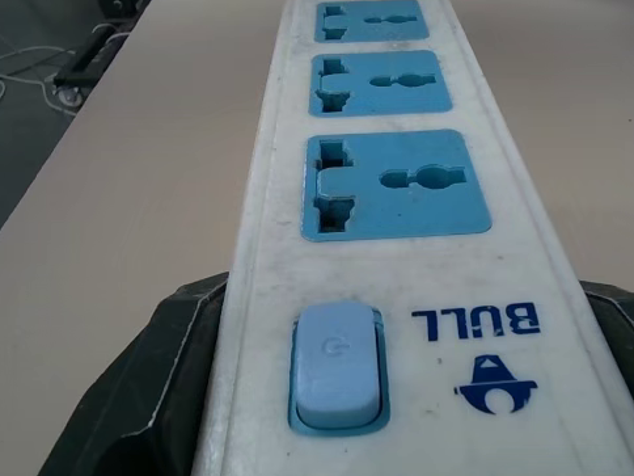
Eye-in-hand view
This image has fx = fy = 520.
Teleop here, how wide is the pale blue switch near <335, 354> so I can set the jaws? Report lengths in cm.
1.0cm
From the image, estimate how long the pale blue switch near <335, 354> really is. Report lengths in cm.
1.6cm
